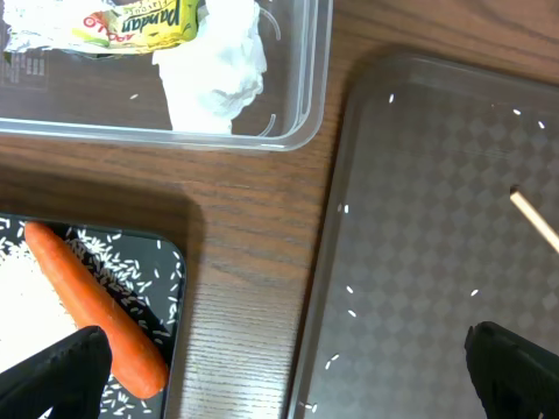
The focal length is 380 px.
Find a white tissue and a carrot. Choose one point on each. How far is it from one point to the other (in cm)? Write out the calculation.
White tissue: pixel (212, 69), depth ≈ 24.7 cm
Carrot: pixel (138, 368), depth ≈ 24.6 cm
Offset across the image ≈ 20.2 cm
Depth offset = 24.7 - 24.6 = 0.1 cm
Straight-line distance = √(offset across the image² + depth offset²) = √(20.2² + 0.1²) = 20.2 cm
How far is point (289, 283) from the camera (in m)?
0.281
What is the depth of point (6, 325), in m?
0.258
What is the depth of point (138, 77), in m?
0.265
